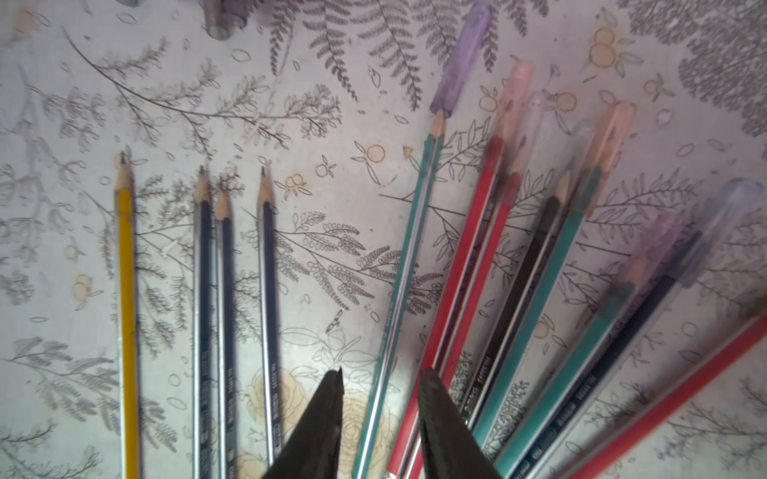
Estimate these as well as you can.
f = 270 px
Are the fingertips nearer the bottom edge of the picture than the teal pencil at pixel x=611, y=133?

Yes.

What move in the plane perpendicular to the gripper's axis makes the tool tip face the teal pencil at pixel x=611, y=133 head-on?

0.097 m to the right, 0.073 m up.

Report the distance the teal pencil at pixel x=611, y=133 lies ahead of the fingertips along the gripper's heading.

0.057 m.

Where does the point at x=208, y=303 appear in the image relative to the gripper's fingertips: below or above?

Above.

